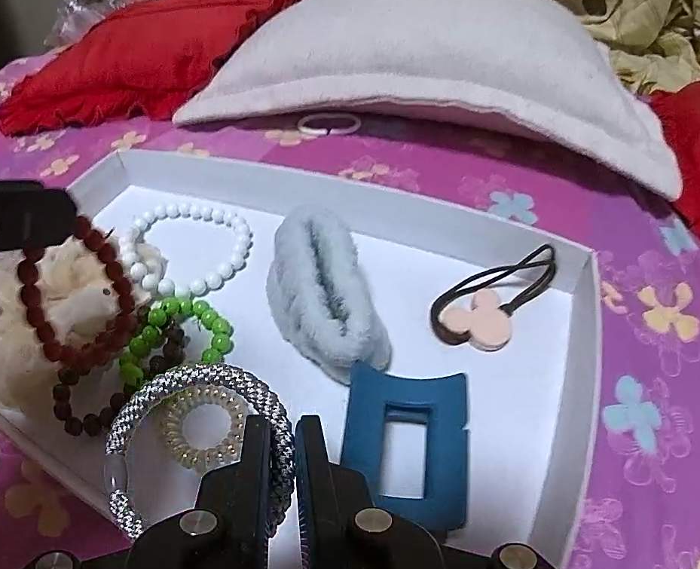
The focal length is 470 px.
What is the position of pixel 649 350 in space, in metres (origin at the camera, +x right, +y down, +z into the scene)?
(0.171, 0.033, 0.221)

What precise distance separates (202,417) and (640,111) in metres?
0.381

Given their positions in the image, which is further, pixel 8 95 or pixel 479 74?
pixel 8 95

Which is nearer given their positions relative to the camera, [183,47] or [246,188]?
[246,188]

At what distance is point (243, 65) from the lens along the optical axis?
0.369 metres

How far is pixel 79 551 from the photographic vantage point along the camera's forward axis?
0.488ft

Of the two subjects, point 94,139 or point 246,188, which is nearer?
point 246,188

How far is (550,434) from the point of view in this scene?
0.191m

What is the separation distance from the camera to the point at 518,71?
30.4 cm

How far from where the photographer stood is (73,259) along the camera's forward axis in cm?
22.8

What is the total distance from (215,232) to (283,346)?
0.104 m

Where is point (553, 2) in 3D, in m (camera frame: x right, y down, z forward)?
(0.229, -0.298, 0.396)

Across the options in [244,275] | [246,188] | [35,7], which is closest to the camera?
[244,275]

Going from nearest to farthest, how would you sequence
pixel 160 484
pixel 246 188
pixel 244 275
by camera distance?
pixel 160 484
pixel 244 275
pixel 246 188

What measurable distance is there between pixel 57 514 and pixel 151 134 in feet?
1.156

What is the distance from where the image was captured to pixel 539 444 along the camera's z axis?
0.188 meters

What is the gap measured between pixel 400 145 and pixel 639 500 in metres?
0.301

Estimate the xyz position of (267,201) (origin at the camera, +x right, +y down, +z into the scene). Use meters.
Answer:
(-0.052, -0.054, 0.296)

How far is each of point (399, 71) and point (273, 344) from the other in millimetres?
231

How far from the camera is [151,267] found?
0.250 metres

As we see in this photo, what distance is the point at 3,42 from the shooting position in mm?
1232

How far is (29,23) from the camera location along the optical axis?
46.21 inches

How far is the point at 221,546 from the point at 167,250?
0.772ft
